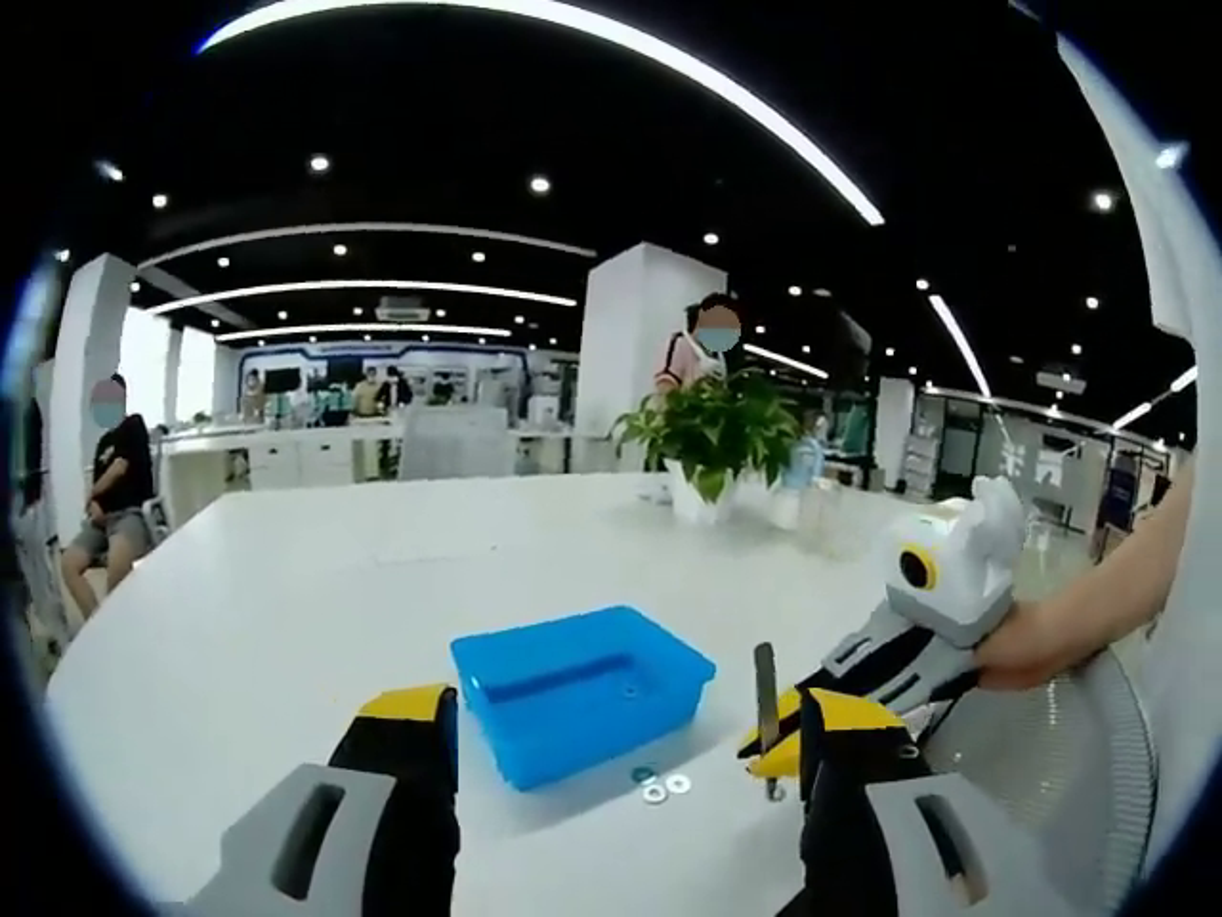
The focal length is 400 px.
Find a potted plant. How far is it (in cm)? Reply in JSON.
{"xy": [718, 430], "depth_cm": 73.7}
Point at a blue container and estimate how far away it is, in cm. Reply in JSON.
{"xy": [569, 692], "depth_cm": 30.2}
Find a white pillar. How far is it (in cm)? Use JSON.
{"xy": [638, 295], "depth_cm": 299.6}
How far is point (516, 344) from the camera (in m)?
4.76
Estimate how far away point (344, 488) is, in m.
0.85
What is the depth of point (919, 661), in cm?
16.2
